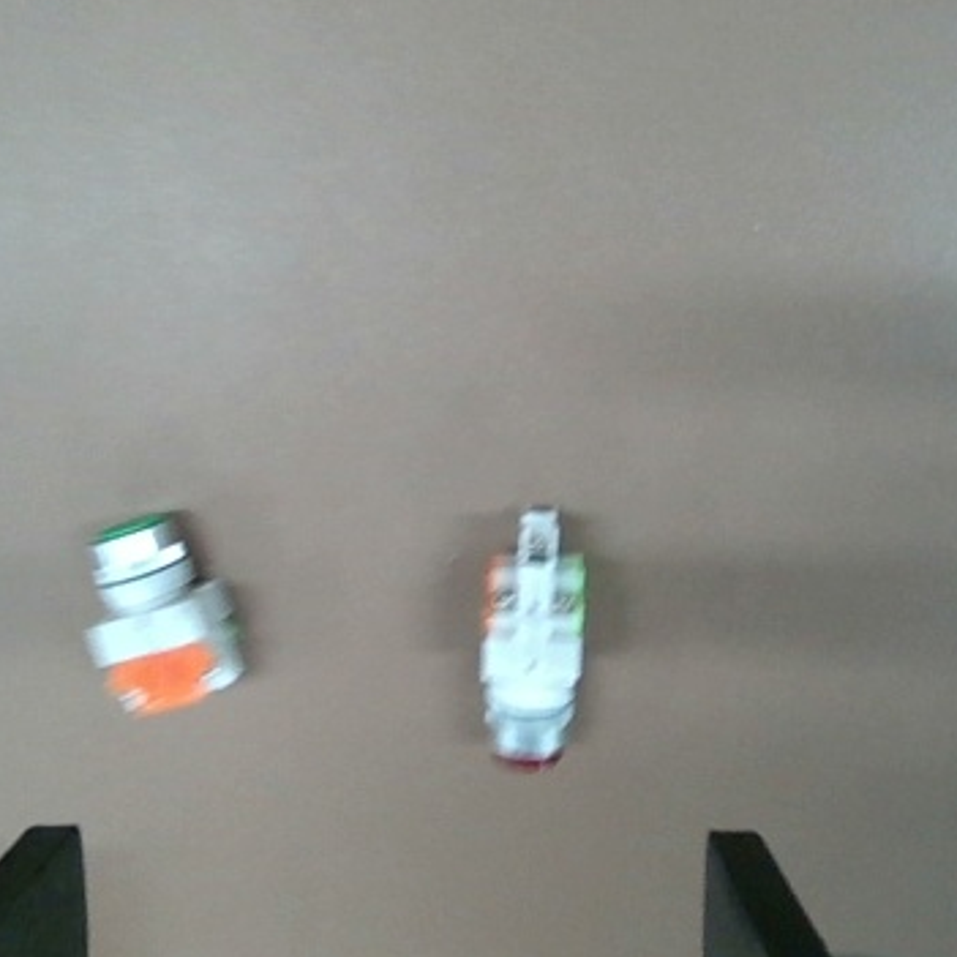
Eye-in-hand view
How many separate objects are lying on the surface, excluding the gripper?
There are two objects lying on the surface.
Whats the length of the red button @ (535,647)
8.3 centimeters.
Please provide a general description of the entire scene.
Two mostly white and silver push-button switches lie apart on a plain brownish-grey surface, one with a green end and the other with a red end. Both have brightly coloured parts on their bodies. The dark fingers of a gripper are visible at the lower edge of the slightly blurred image.
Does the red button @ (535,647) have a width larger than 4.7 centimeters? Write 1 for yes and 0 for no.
0
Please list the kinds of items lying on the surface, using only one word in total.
Switches
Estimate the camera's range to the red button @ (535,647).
33.1 centimeters.
